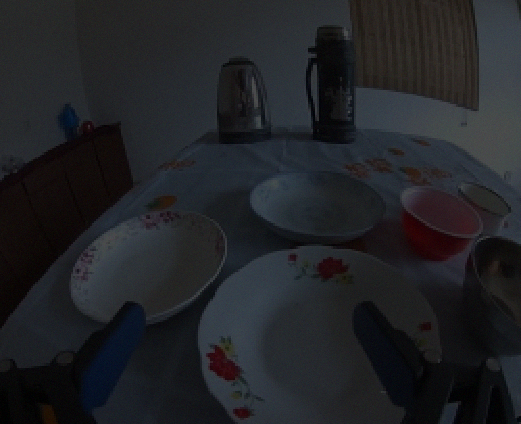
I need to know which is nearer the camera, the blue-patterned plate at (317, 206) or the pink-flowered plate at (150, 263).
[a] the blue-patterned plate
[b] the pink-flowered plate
[b]

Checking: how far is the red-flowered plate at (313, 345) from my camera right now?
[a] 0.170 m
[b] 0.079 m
[a]

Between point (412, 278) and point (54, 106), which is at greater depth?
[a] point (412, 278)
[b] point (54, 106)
[b]

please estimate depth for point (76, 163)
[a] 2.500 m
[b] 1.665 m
[b]

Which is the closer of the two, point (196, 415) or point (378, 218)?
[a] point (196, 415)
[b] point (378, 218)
[a]

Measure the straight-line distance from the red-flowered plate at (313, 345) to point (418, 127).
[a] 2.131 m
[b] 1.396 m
[a]

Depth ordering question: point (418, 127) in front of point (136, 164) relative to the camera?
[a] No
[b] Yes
[b]

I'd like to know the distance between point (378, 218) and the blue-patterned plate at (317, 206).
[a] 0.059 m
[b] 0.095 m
[b]

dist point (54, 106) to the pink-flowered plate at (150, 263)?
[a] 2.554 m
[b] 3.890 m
[a]

